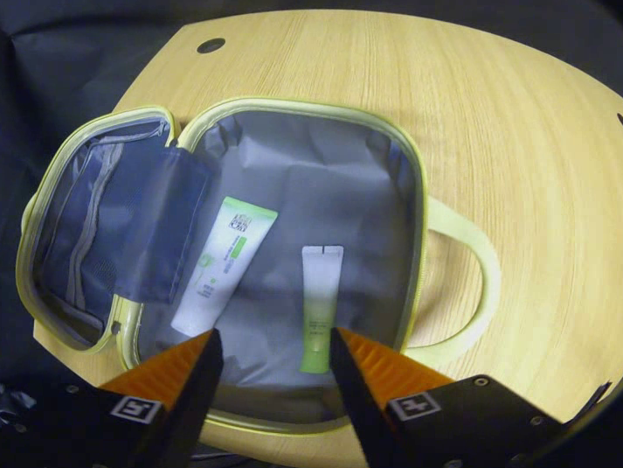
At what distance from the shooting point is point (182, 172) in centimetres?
23.1

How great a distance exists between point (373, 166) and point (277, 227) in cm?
11.4

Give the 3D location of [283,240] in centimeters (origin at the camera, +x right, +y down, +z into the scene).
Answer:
(-2.6, 0.7, 26.8)

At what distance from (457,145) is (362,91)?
0.466ft

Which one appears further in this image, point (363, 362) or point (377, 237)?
point (377, 237)

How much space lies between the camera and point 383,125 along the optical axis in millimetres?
216

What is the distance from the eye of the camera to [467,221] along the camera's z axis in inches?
8.12

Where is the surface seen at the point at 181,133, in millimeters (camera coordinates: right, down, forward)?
(-127, -113, 242)

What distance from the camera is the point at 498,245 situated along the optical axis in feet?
0.838

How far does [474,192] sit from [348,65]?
25.5 cm

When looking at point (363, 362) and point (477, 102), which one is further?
point (477, 102)

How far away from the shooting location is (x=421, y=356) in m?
0.174

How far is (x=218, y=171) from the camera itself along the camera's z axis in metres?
0.284

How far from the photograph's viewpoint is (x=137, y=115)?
255mm

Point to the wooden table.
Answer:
(538, 156)

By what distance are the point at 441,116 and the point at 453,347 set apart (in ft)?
0.944

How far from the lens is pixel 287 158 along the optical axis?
28.6 cm

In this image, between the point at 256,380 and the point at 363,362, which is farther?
the point at 256,380

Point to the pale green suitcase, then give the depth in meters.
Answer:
(420, 181), 0.199 meters
